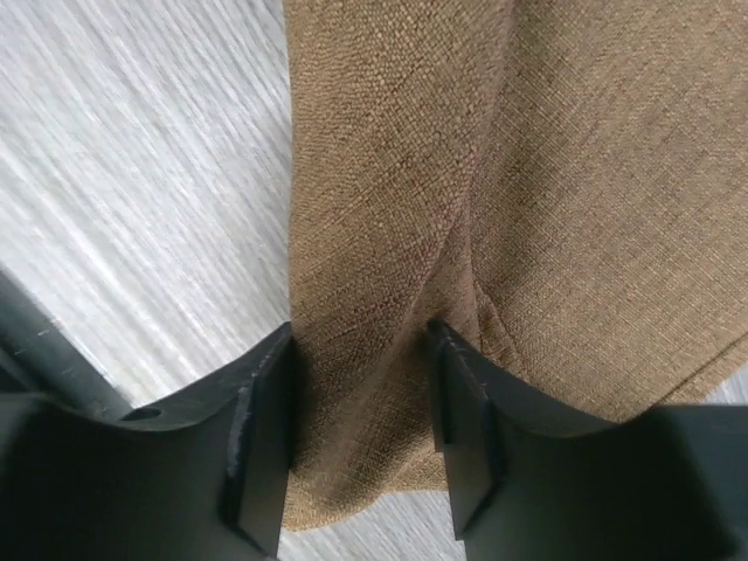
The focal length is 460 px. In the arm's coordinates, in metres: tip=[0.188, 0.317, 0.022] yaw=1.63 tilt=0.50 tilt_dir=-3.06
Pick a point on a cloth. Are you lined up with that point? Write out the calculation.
Cloth: at (520, 170)
Going straight down, the gripper lands at: (367, 335)
Offset right in the image ≈ 0.045 m
Offset up in the image ≈ 0.052 m
Image right, in the arm's axes = (cos(yaw), sin(yaw)) = (cos(1.63), sin(1.63)) = (-0.059, 0.998)
Image up, in the arm's axes = (-sin(yaw), cos(yaw)) = (-0.998, -0.059)
Move = offset right · image right + offset up · image up = 0.045 · (-0.059, 0.998) + 0.052 · (-0.998, -0.059) = (-0.055, 0.042) m
Target = tip + move = (0.188, 0.317) + (-0.055, 0.042) = (0.133, 0.359) m
Length of the move = √((-0.055)² + 0.042²) = 0.069 m
Lined up (within 0.02 m)? 0.069 ≥ 0.02, so no
